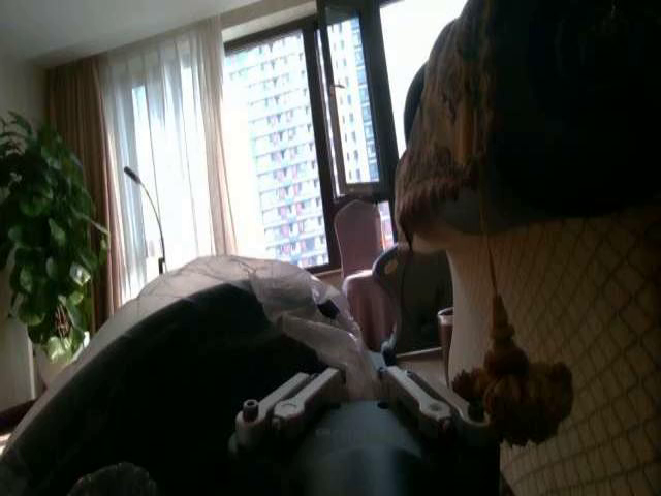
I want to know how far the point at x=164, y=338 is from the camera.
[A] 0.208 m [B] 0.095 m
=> A
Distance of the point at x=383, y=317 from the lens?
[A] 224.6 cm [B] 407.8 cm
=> A
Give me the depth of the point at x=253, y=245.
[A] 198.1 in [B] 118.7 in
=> B
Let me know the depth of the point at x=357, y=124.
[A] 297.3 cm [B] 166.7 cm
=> A
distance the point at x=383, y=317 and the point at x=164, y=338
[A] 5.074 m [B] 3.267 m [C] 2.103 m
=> C
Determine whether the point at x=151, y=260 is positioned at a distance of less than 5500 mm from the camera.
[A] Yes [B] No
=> A
